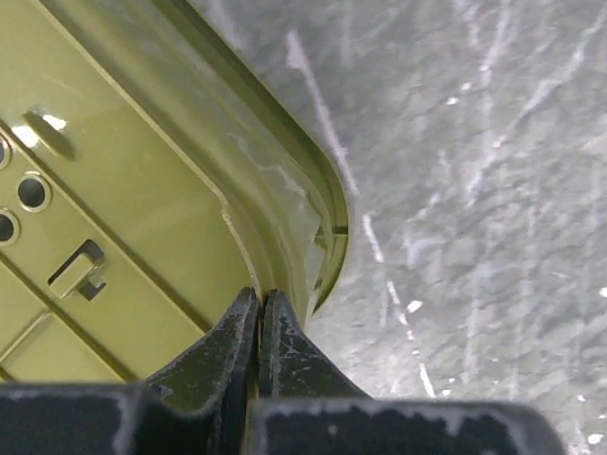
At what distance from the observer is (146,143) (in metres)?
0.164

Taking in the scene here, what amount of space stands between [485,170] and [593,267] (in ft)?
0.284

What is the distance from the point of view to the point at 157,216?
16.5cm

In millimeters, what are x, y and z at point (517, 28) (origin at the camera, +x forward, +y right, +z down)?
(278, 117, -109)

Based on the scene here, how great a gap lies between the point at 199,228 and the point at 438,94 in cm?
18.1

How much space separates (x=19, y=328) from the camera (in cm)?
16.8

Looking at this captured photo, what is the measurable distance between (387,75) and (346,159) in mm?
52

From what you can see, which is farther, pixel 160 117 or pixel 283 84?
pixel 283 84

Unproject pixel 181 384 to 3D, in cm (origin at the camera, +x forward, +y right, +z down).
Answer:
(7.6, -1.9, 2.4)

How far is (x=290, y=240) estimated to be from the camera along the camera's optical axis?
0.160m

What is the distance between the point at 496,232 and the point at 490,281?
1.16 inches

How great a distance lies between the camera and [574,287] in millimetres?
298

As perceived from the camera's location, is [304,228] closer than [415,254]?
Yes

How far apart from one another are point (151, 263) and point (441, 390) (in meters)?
0.220

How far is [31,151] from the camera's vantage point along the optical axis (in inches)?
6.50

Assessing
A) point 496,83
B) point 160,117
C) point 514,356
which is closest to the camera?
point 160,117

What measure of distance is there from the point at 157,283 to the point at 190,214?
27 millimetres

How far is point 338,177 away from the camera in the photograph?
295 mm

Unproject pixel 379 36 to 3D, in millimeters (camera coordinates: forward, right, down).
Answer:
(283, 42, -107)

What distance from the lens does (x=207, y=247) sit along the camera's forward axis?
163 mm

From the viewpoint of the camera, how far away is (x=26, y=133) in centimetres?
16.5

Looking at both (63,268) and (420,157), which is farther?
(420,157)

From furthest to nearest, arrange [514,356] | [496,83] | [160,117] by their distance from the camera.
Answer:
[514,356] → [496,83] → [160,117]
